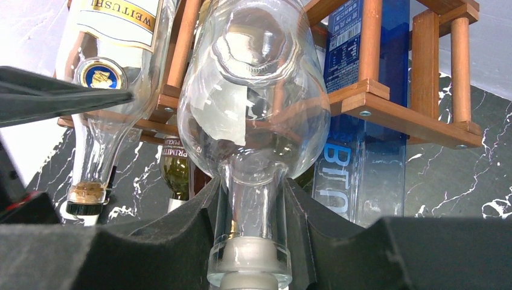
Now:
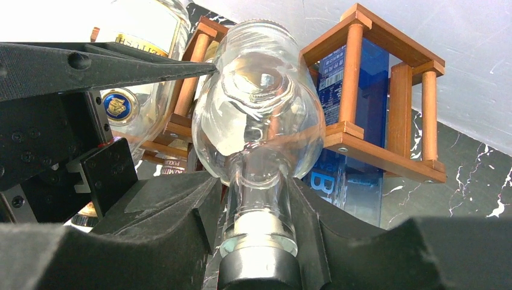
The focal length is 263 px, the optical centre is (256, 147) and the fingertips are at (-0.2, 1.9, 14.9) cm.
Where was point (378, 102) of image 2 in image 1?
[399, 60]
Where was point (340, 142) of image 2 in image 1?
[363, 104]
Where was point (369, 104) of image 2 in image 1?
[387, 64]
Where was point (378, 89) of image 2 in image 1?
[398, 44]
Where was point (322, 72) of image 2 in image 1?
[331, 30]
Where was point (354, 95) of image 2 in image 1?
[376, 48]
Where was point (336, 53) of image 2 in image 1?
[347, 5]
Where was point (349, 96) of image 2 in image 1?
[370, 49]
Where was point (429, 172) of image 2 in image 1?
[463, 135]
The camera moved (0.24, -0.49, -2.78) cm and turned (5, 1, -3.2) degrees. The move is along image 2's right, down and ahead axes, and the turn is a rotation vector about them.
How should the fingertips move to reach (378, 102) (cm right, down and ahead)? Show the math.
In image 1: (399, 60)
Lens distortion: small
With the camera's turn undone = (399, 60) rotated by (-5, -1, 3.2) degrees = (394, 93)
Shift in x = 394 - 378 = 16 px
Pixels from centre = 394 - 256 = 138 px
Depth = (focal length * move right - pixels from centre * move ahead) / shift = (263 * 0.24 - 138 * (-2.78)) / 16 = (63.12 - (-383.64)) / 16 = 446.76 / 16 = 27.9 cm
Right of the camera ~ 13.1 cm
Down from the camera ~ -4.8 cm
From the fingertips = (right, down, depth) - fingertips = (13.1, -4.8, 27.9) - (-0.2, 1.9, 14.9) = (13.3, -6.7, 13.0) cm
Between the fingers? no
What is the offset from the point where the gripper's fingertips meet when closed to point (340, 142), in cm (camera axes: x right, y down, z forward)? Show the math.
In image 1: (363, 104)
Lens distortion: small
With the camera's turn undone = (363, 104) rotated by (-5, -1, 3.2) degrees = (358, 133)
Shift in x = 358 - 340 = 18 px
Pixels from centre = 358 - 256 = 102 px
Depth = (focal length * move right - pixels from centre * move ahead) / shift = (263 * 0.24 - 102 * (-2.78)) / 18 = (63.12 - (-283.56)) / 18 = 346.68 / 18 = 19.3 cm
Right of the camera = (x - centre x) * depth / focal length = (340 - 256) * 19.3 / 263 = 6.2 cm
Down from the camera = (y - centre y) * depth / focal length = (142 - 147) * 19.3 / 263 = -0.4 cm
From the fingertips = (right, down, depth) - fingertips = (6.2, -0.4, 19.3) - (-0.2, 1.9, 14.9) = (6.4, -2.3, 4.4) cm
Between the fingers? no
